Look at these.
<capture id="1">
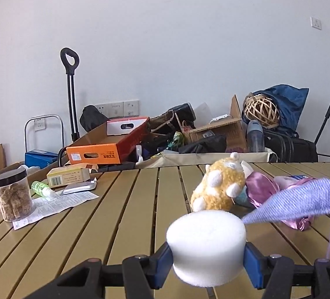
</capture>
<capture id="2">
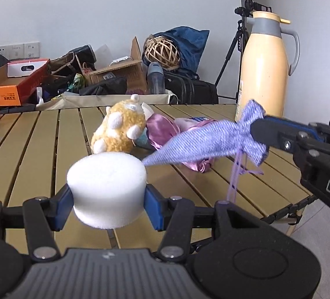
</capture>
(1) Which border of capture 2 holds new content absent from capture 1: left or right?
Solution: right
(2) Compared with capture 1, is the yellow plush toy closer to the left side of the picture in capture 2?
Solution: yes
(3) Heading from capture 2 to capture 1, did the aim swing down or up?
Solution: up
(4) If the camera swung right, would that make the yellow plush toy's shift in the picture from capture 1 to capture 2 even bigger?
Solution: yes
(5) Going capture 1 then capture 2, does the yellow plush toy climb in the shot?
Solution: yes
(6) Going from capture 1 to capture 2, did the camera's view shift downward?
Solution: yes
